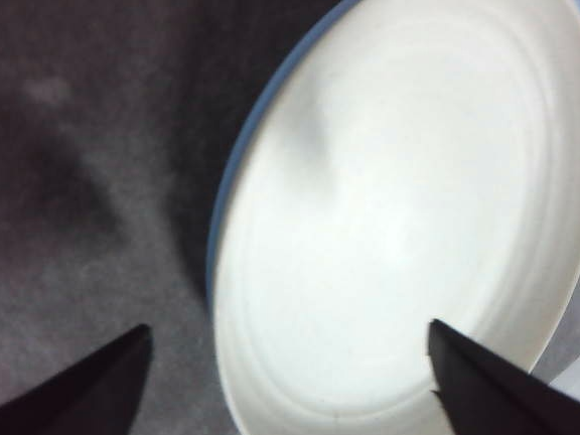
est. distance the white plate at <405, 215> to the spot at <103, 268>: 0.12m
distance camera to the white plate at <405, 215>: 0.19m
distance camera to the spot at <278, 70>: 0.15m
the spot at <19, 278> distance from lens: 0.14m
